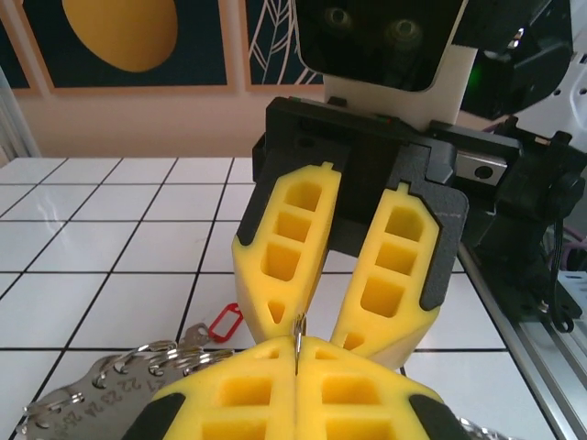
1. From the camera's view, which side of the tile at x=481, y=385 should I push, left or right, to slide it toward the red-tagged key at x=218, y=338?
Right
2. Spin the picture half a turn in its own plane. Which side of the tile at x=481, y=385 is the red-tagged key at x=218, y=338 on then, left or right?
Right
